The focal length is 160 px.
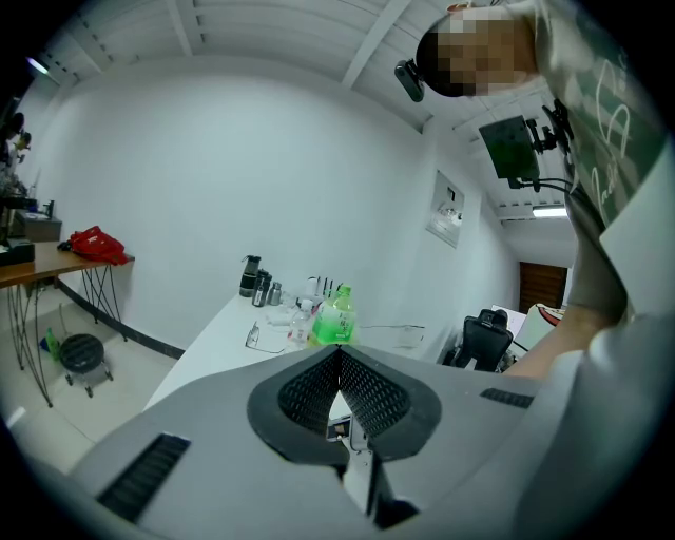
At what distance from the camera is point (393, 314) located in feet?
3.946

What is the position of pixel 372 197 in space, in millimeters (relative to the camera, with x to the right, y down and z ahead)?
(289, -573, 1202)

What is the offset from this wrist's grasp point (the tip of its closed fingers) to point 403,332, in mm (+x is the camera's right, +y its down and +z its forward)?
(553, 487, 1127)

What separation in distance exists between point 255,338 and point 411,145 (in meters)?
1.958

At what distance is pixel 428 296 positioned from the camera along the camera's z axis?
1.282 metres

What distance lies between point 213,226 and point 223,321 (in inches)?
28.16

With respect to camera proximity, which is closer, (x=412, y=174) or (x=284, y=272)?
(x=284, y=272)

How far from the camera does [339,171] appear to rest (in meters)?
1.101

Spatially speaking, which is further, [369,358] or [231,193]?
[231,193]

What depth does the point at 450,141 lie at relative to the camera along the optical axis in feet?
3.875

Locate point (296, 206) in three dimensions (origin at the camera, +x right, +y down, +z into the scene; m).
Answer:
(-0.279, -0.440, 1.054)

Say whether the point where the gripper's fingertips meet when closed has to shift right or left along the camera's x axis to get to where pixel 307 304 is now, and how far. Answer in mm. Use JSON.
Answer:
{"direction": "left", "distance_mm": 91}

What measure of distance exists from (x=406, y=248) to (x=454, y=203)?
0.696 meters

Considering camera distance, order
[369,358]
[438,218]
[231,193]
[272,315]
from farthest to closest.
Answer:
[438,218]
[231,193]
[272,315]
[369,358]

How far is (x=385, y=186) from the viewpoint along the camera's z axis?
1.221 metres

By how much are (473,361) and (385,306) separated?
4.152ft

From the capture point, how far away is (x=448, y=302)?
1.385 m

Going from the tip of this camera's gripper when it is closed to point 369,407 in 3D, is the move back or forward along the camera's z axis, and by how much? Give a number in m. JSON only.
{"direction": "back", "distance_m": 0.040}

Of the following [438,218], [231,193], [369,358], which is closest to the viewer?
[369,358]

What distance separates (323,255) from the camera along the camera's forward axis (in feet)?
3.789

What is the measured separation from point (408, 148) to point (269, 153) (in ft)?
4.141

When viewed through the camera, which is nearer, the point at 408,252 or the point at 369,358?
the point at 369,358

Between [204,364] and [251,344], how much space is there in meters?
0.181

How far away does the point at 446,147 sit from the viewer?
45.97 inches

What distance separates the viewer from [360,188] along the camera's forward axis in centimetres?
116.4

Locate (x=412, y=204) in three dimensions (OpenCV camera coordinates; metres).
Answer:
(0.675, -0.578, 1.282)

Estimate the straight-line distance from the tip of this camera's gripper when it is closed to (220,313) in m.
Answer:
0.733
